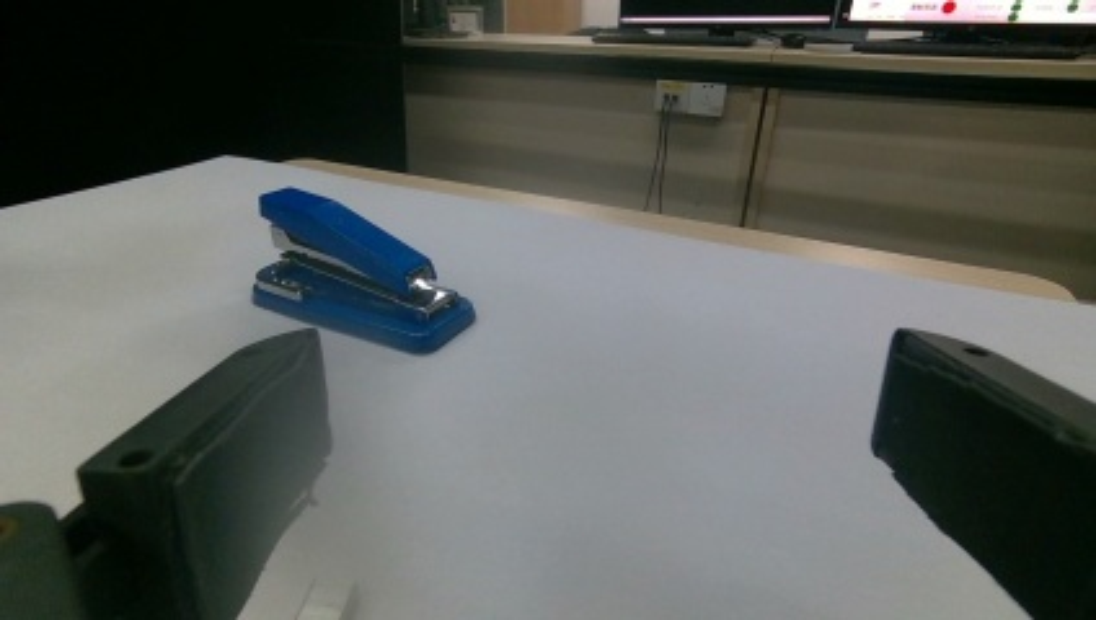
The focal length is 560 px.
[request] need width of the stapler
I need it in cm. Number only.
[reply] 6.0
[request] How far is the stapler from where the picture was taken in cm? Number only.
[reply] 30.6
